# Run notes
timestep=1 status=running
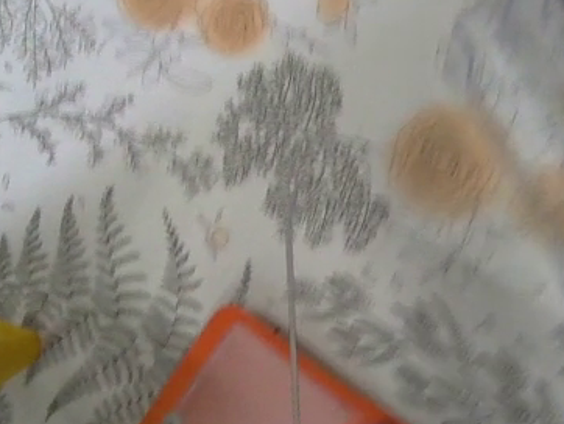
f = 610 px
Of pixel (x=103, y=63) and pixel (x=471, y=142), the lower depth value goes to pixel (x=471, y=142).
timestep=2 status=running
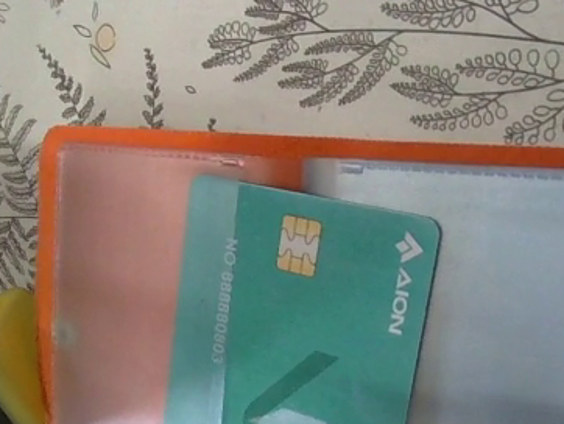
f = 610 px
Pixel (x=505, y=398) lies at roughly 0.107 m from the camera.
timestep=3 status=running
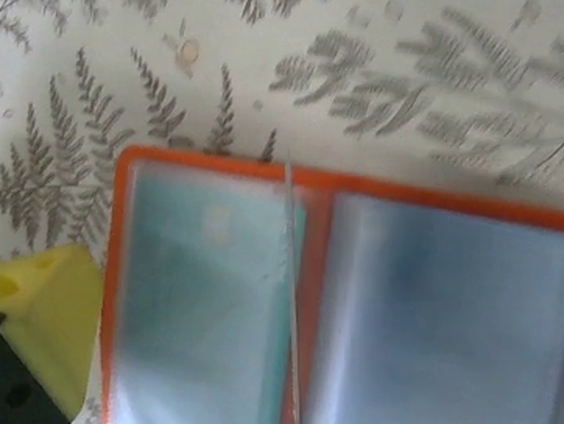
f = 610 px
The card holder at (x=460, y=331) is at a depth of 0.151 m.
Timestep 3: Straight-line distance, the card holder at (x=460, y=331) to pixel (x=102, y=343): 0.131 m.
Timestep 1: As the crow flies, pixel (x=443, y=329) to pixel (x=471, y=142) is 0.068 m.
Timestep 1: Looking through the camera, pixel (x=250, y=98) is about 0.249 m away.
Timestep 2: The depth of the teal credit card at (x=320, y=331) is 0.122 m.
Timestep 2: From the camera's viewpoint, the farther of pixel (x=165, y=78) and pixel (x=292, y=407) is pixel (x=165, y=78).
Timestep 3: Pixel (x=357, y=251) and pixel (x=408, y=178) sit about 0.024 m from each other.
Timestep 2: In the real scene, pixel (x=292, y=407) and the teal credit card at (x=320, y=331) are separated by 0.018 m, point to point.
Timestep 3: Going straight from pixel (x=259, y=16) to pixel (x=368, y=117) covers 0.049 m.
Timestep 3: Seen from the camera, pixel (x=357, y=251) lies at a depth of 0.166 m.
